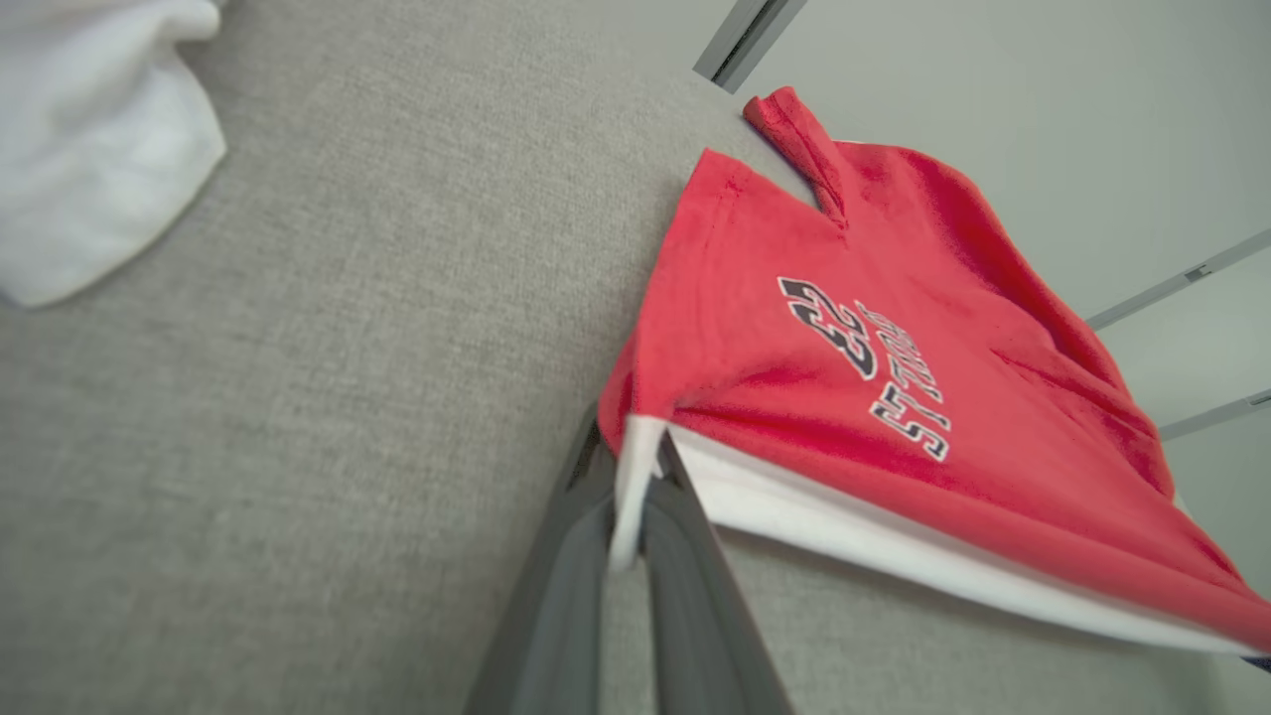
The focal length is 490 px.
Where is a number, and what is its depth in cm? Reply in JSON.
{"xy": [867, 367], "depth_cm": 16.9}
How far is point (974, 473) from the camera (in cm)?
16.9
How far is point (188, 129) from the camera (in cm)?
8.9
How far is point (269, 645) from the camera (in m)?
0.071
